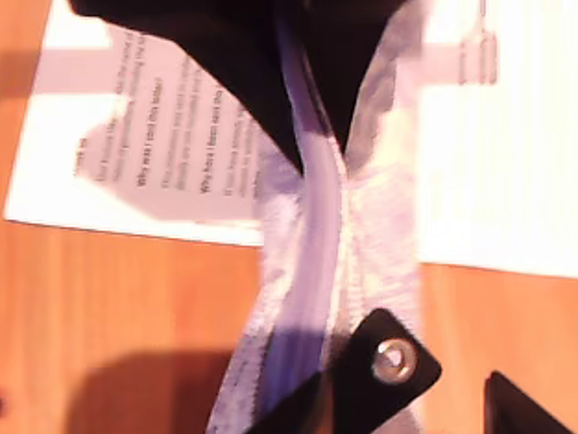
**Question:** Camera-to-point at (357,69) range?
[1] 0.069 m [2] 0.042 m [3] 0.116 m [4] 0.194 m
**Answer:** [4] 0.194 m

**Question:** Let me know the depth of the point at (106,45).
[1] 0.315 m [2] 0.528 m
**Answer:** [1] 0.315 m

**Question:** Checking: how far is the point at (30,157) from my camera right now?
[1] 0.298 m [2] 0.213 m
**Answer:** [1] 0.298 m

